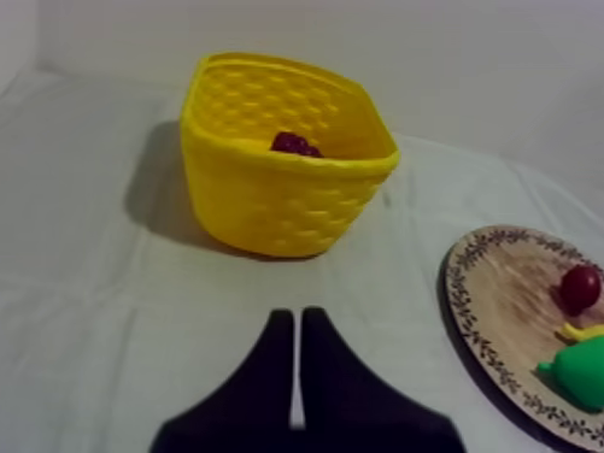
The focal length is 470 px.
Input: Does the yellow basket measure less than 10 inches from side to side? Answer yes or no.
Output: yes
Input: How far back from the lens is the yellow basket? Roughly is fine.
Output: Roughly 15 inches.
